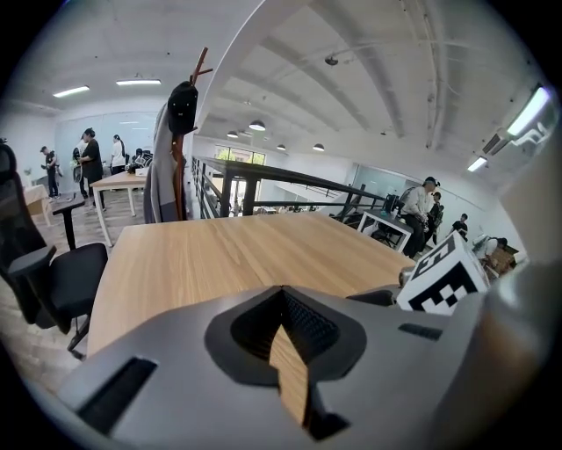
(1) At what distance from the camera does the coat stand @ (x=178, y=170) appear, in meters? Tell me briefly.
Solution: The coat stand @ (x=178, y=170) sits about 0.629 m away.
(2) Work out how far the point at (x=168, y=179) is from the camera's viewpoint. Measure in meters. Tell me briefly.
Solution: 0.589 m.
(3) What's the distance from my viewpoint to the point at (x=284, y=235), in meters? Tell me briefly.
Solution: Estimated at 0.561 m.
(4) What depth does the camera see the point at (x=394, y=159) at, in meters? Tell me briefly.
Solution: Roughly 3.919 m from the viewpoint.
